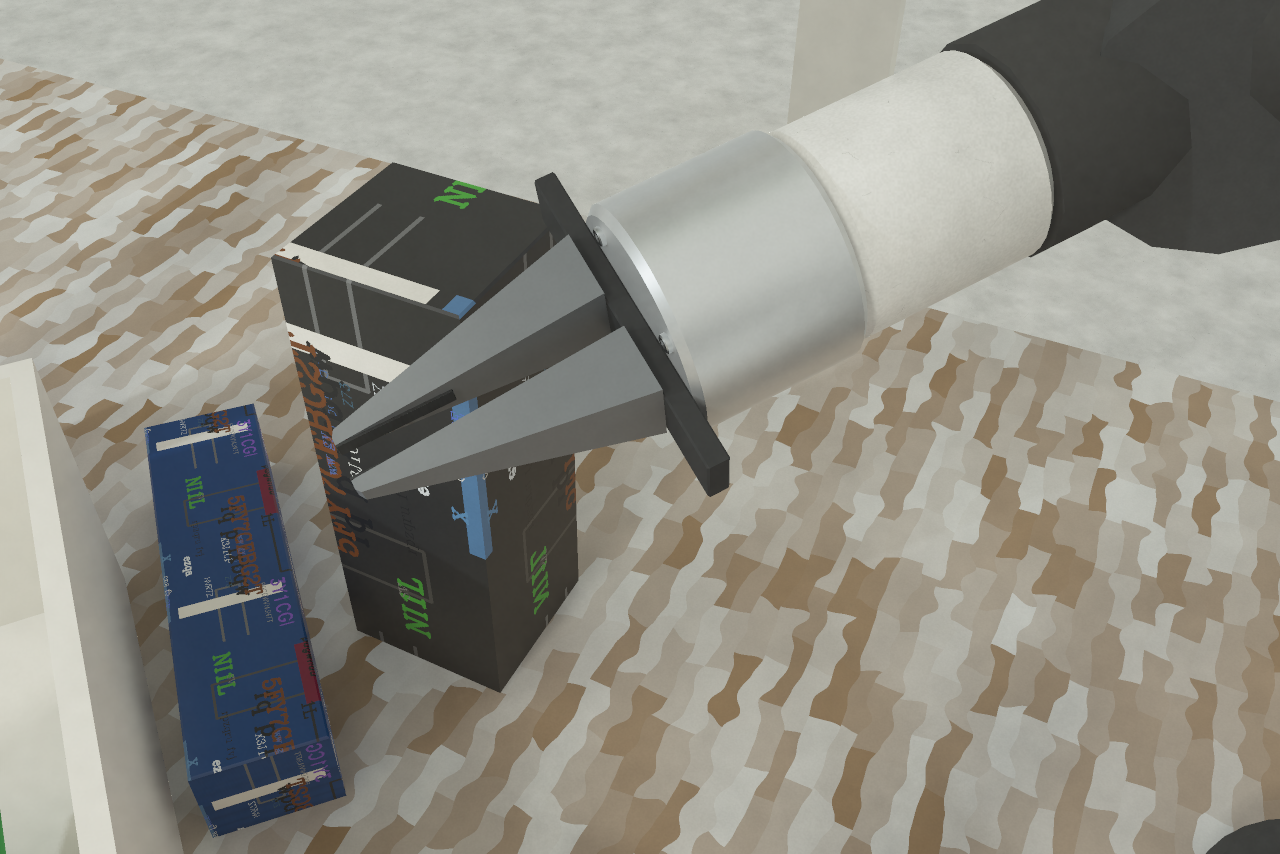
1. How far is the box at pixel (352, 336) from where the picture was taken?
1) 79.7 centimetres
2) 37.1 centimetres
2
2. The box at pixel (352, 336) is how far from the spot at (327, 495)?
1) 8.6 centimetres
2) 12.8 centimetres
1
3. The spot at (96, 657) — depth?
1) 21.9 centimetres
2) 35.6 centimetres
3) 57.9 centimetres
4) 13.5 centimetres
2
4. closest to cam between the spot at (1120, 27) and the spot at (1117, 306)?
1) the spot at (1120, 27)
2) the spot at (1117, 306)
1
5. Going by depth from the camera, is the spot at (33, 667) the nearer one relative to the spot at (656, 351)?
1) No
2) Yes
1
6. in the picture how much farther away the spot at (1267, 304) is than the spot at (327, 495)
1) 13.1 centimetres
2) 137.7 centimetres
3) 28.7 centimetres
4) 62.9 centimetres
2
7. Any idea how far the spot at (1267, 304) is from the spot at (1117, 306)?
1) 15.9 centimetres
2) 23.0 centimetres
2
